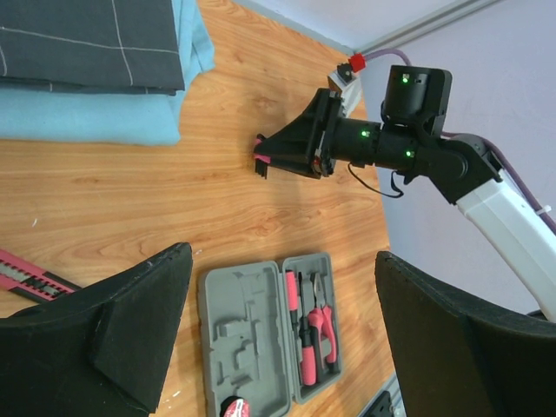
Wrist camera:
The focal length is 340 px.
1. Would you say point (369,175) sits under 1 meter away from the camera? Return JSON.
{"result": true}
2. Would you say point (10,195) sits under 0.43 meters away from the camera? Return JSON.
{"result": true}
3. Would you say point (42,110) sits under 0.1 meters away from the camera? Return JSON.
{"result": false}
